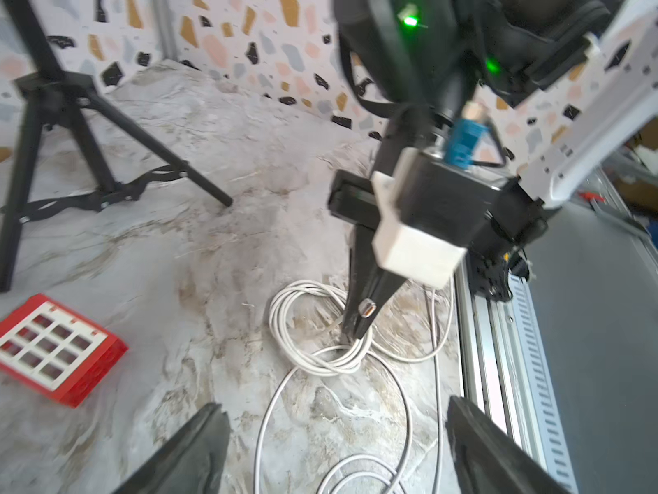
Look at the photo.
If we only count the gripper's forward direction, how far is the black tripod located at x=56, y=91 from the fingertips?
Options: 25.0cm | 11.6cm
25.0cm
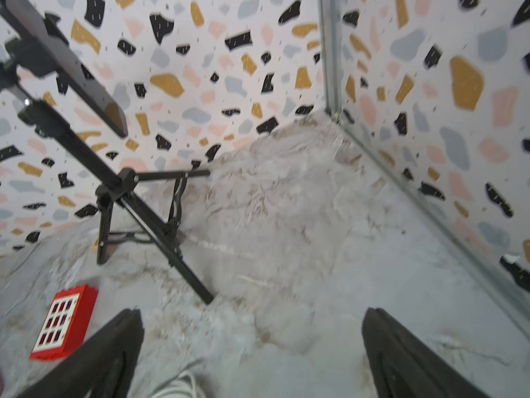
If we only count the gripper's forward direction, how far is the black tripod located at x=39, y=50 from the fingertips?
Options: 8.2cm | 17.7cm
17.7cm
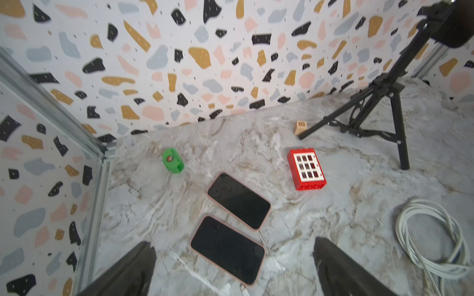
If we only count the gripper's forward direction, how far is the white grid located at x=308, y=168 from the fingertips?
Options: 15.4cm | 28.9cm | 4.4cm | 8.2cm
28.9cm
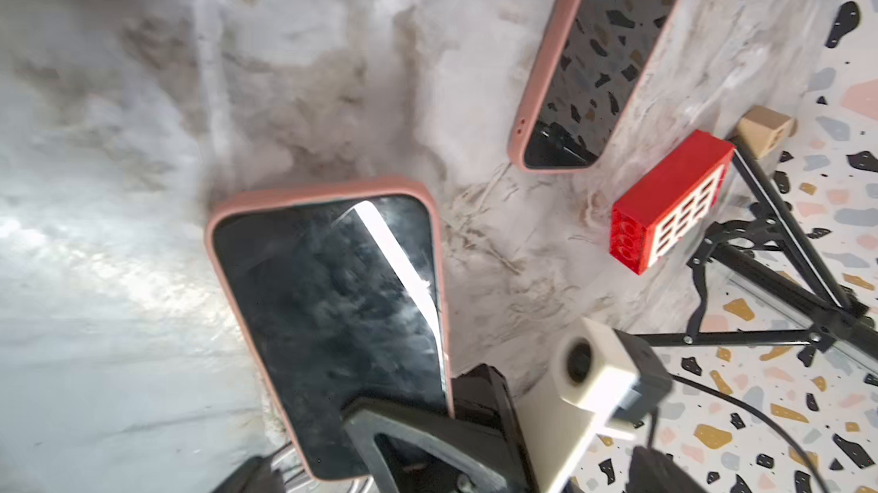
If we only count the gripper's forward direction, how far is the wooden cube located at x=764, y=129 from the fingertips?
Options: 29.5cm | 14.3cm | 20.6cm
29.5cm
